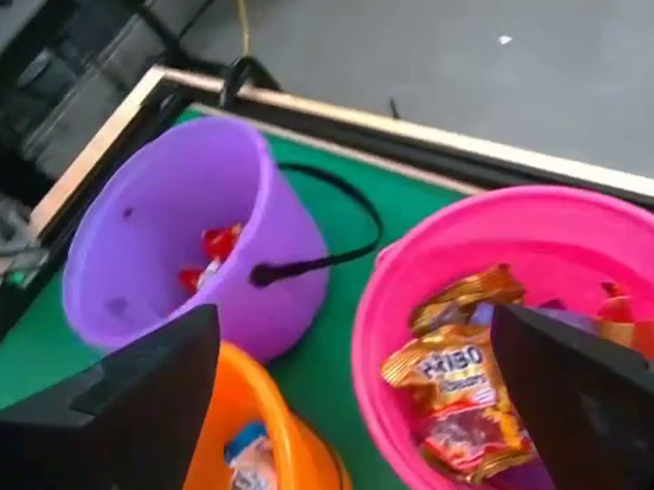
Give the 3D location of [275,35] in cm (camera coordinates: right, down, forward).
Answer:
(-26.9, -109.1, 234.8)

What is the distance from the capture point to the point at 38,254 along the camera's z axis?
58.7cm

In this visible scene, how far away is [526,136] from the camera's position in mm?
1370

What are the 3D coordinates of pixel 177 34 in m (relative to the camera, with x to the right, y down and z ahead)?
(-0.967, -1.359, 2.888)

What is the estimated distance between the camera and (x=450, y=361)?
0.750ft

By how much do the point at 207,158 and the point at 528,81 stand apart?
141.2 cm

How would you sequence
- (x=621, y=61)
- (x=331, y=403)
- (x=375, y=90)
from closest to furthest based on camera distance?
(x=331, y=403), (x=621, y=61), (x=375, y=90)

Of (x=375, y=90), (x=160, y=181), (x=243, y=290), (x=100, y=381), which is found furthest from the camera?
(x=375, y=90)

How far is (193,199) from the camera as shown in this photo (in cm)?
39.3

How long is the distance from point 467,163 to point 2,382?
573 mm

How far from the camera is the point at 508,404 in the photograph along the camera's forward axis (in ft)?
0.732

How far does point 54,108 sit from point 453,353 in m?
3.582

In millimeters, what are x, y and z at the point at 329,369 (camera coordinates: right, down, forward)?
(2, 95, 344)

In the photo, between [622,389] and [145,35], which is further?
[145,35]

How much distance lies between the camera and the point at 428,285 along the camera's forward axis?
9.92 inches

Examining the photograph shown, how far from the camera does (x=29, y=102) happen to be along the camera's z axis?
299.9 cm

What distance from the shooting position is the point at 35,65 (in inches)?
31.96

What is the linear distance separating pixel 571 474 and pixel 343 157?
0.393 meters

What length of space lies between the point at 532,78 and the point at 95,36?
2.417 m

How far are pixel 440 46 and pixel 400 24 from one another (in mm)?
282

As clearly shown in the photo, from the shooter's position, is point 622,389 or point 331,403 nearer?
point 622,389

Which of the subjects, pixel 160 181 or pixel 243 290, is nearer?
pixel 243 290

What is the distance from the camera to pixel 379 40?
1920 mm
